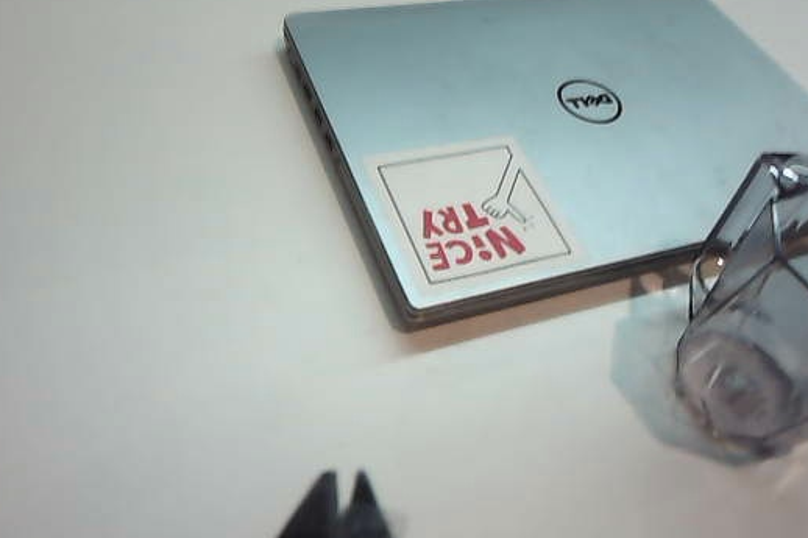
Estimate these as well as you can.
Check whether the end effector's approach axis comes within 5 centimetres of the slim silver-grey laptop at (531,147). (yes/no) No
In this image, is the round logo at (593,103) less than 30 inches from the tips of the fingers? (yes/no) Yes
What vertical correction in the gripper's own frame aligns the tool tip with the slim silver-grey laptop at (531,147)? 3.1 inches down
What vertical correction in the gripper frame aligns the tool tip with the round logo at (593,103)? 2.7 inches down
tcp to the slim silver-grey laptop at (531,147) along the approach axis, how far About 11.8 inches
